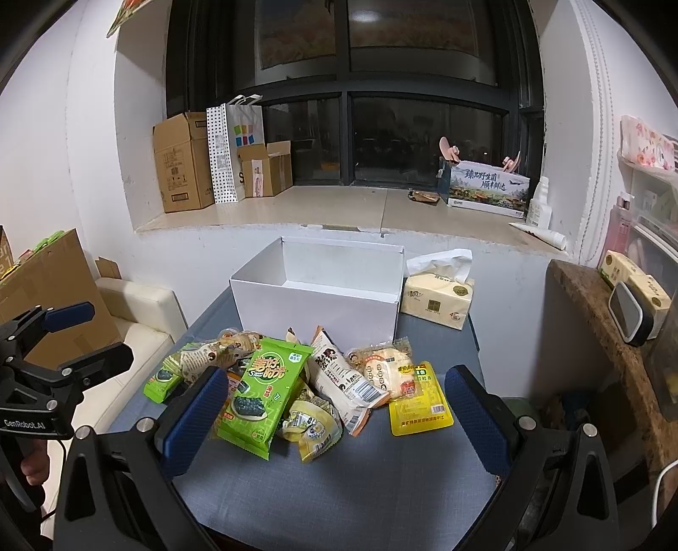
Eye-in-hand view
**Question:** Point to a yellow packet, then give the depth in inches.
**Answer:** (420, 401), 13 in

**Question:** I'd like the distance from the camera to the point at (530, 325). Report lengths in inches. Roughly is fine.
**Answer:** 24 in

**Question:** Tell me how far it is between the point at (210, 491) and the tissue pack seen at (439, 299). Report lengths in inches. Roughly is fine.
**Answer:** 19 in

**Question:** Checking: how far is the point at (427, 89) from my camera right now, in inches? Roughly is fine.
**Answer:** 29 in

**Question:** Who is nearer to the camera, the point at (307, 203) or the green seaweed packet seen at (259, 394)?
**Answer:** the green seaweed packet seen at (259, 394)

